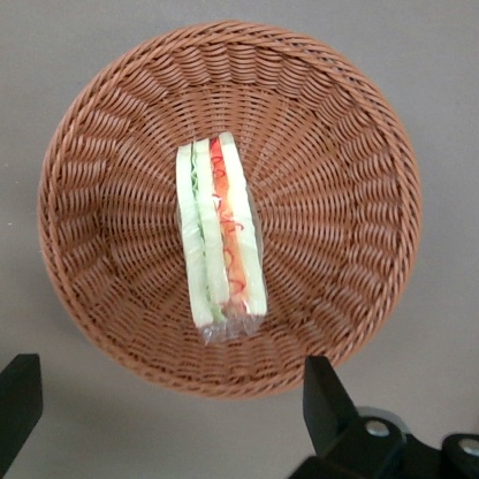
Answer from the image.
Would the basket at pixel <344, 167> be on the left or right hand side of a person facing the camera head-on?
left
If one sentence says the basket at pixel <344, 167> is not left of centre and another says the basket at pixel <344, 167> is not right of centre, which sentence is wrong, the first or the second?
the second
